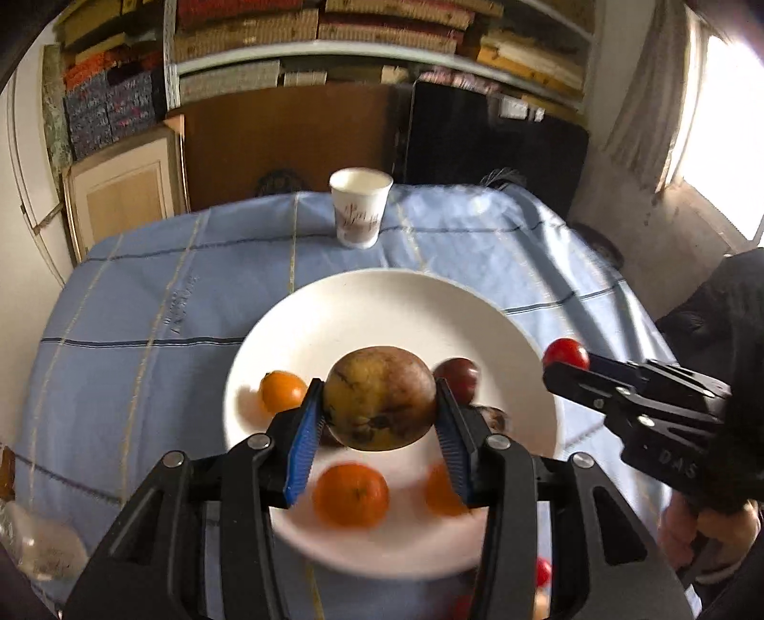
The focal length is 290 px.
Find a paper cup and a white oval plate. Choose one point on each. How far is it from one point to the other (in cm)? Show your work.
Paper cup: at (354, 194), depth ≈ 30.2 cm
White oval plate: at (430, 317), depth ≈ 28.0 cm
Difference across the image ≈ 15.4 cm
Depth difference = 30.2 - 28.0 = 2.2 cm
Total distance = √(difference across the image² + depth difference²) = √(15.4² + 2.2²) = 15.6 cm
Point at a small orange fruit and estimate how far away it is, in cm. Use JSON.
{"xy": [351, 493], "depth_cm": 13.9}
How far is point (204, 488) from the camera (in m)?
0.060
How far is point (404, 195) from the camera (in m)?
0.453
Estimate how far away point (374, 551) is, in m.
0.135
